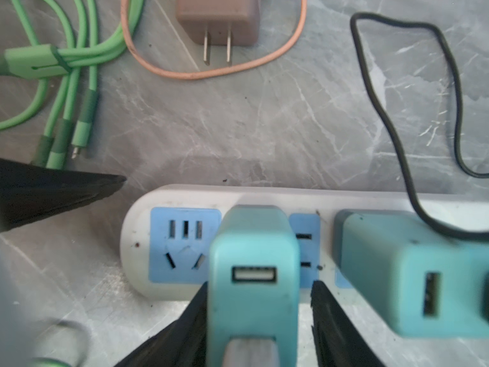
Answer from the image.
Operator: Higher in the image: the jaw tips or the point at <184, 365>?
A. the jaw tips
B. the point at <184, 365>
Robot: A
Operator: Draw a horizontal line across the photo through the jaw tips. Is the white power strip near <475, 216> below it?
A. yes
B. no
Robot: B
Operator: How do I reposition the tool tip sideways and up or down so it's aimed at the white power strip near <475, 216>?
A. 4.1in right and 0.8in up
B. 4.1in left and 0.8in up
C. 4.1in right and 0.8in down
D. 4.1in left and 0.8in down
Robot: A
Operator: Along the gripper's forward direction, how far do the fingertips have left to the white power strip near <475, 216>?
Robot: 1.0in
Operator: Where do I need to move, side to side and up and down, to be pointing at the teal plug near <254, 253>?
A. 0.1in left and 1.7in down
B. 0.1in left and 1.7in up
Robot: B
